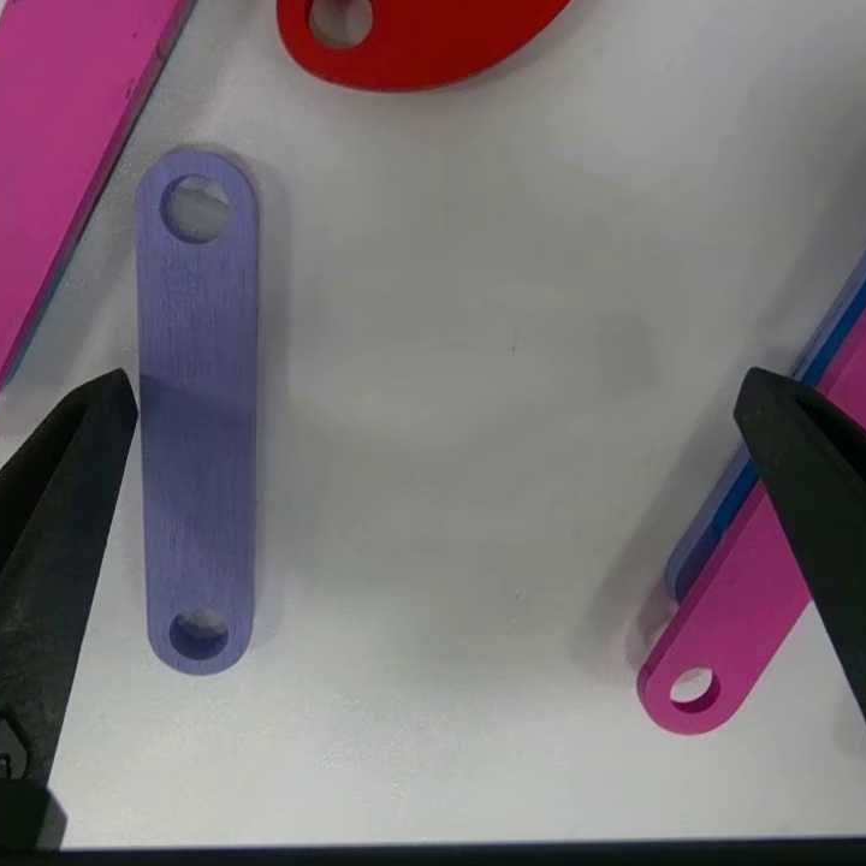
1. What width must the gripper clear to close on the short purple bar? Reply in plain English.
Around 1.9 cm, I'd say.
2. Roughly how long would you say the short purple bar is? Reply in plain English.
Somewhere around 8.8 cm.
3. please estimate depth for the short purple bar
Reply in plain English.
I'd estimate 12.6 cm.
